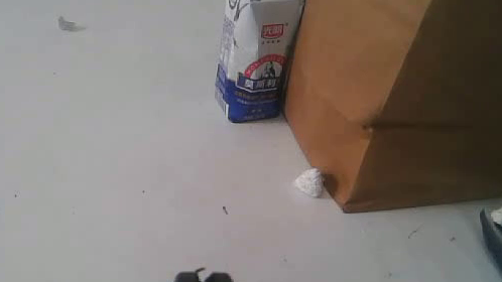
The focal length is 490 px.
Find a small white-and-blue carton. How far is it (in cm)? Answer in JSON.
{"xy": [258, 52], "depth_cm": 35.1}
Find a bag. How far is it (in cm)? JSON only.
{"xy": [401, 79], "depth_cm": 27.1}
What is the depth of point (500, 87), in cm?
28.2
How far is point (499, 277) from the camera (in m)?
0.304
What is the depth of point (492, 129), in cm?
30.7
